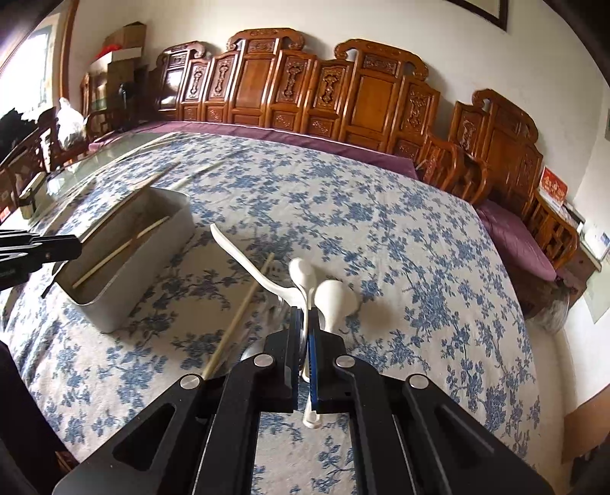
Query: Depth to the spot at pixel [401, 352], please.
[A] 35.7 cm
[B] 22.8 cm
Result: B
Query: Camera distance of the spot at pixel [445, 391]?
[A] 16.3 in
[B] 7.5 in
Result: B
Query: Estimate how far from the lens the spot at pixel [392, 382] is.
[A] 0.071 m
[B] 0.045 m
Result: A
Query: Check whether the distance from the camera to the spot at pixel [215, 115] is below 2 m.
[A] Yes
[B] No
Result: A
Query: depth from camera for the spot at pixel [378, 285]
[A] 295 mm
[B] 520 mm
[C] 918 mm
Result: A
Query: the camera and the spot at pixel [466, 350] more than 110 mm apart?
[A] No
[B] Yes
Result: B
